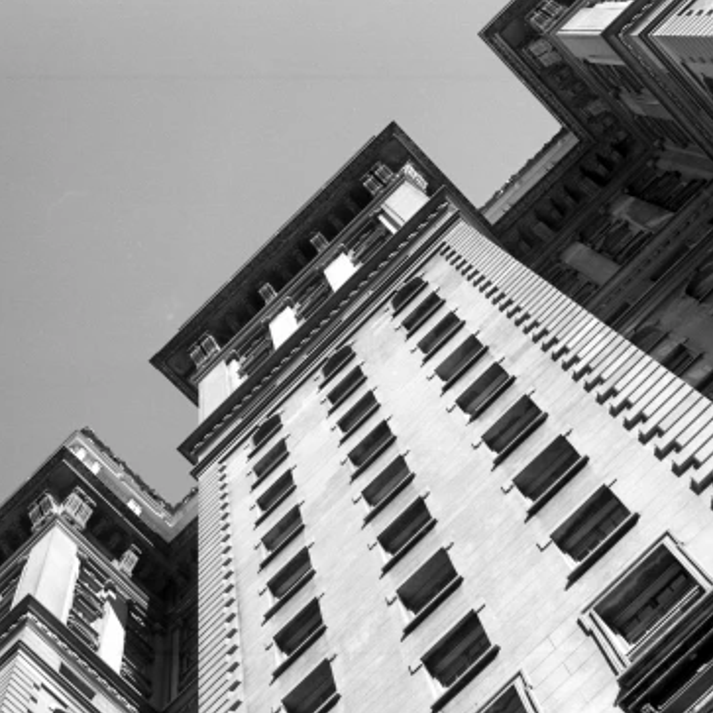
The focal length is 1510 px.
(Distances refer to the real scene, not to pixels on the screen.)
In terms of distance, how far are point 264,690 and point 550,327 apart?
12578mm

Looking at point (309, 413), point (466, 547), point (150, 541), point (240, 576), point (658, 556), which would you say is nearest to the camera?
point (658, 556)

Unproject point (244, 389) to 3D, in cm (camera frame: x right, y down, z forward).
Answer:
(-461, 139, 6251)

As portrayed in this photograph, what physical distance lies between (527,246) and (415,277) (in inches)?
490

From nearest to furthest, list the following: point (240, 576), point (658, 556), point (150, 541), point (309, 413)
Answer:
point (658, 556) < point (240, 576) < point (309, 413) < point (150, 541)

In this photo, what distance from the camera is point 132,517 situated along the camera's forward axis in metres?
73.7

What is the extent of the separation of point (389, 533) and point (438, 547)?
10.7 ft

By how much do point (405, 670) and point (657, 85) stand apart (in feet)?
117

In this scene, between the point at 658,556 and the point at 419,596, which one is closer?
the point at 658,556

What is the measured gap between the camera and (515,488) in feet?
113

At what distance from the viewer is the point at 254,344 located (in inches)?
2811

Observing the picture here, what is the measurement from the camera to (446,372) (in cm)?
4547

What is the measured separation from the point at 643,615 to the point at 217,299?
51.8 metres

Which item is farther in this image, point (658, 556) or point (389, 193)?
point (389, 193)

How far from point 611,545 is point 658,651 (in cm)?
441

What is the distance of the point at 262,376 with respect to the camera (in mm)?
62428

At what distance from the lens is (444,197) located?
63824mm

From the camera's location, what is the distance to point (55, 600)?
61106 mm

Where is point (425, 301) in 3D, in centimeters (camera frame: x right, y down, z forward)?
(246, -195, 5416)

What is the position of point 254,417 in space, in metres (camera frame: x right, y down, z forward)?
(-4.03, 2.41, 59.85)

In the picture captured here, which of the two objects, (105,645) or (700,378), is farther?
(105,645)

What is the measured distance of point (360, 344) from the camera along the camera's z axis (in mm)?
56475

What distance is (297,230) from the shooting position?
76.2m
